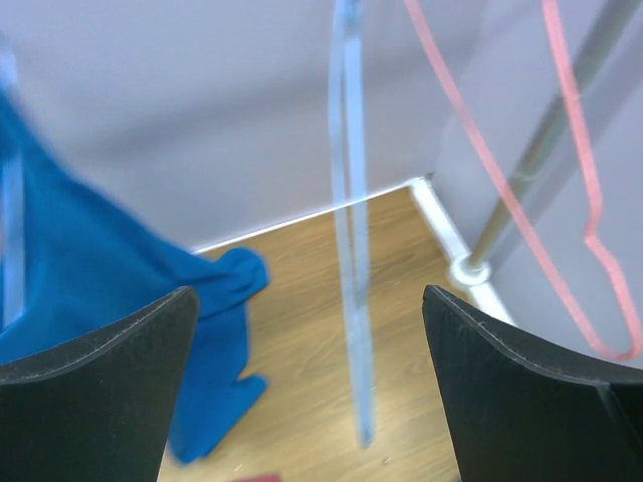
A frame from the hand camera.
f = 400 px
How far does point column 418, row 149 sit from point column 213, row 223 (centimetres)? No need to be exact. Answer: 36cm
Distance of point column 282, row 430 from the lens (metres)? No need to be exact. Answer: 0.52m
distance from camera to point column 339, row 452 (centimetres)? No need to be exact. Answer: 51cm
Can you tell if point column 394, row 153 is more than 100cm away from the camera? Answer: no
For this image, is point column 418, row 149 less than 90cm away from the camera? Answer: yes
